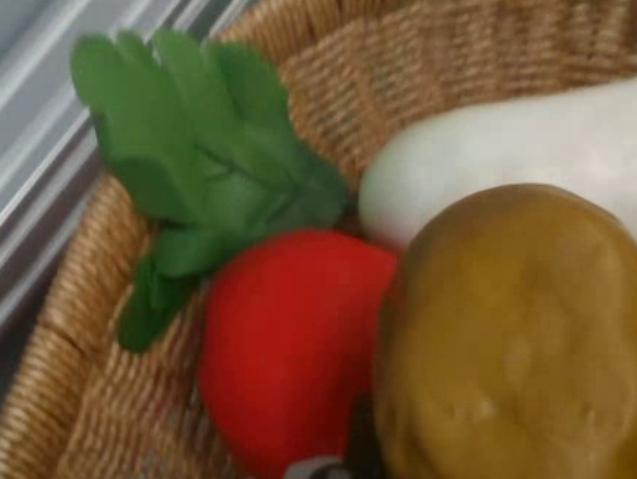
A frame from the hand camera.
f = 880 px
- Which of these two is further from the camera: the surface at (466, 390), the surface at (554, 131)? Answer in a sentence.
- That's the surface at (554, 131).
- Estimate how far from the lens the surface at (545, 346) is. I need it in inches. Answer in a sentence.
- It's 5.5 inches away.
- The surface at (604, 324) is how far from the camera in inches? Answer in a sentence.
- I'd estimate 5.6 inches.
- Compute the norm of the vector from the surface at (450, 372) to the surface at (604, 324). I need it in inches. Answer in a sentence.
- That's roughly 1.0 inches.
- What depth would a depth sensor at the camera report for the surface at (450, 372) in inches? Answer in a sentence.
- The camera is 5.6 inches from the surface at (450, 372).
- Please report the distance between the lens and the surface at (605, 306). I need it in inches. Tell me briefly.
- Close to 5.7 inches.
